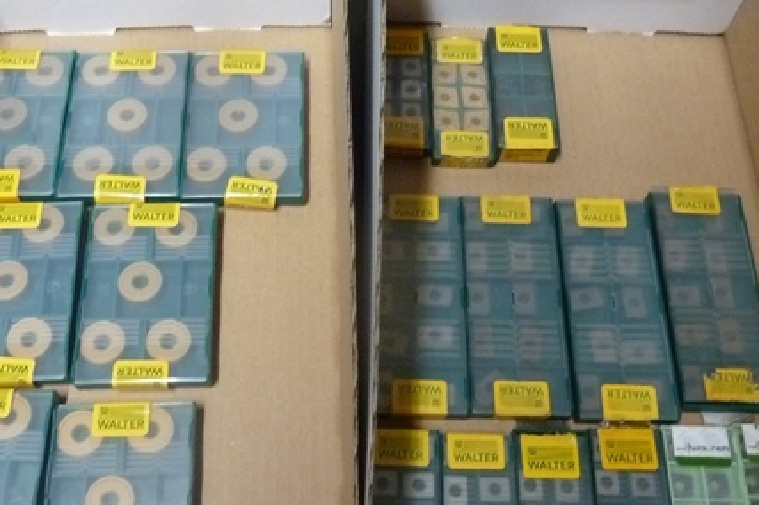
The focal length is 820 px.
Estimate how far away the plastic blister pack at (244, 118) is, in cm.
52.8
